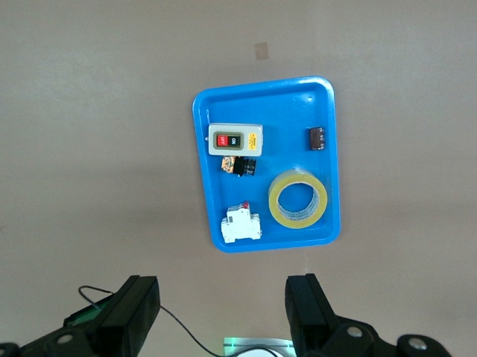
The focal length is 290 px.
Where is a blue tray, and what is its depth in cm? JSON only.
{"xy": [288, 107], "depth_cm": 55.8}
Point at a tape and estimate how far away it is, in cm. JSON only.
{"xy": [299, 219], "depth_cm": 56.7}
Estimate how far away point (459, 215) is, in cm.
59.2
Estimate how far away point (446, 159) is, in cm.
56.7
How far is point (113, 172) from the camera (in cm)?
60.6
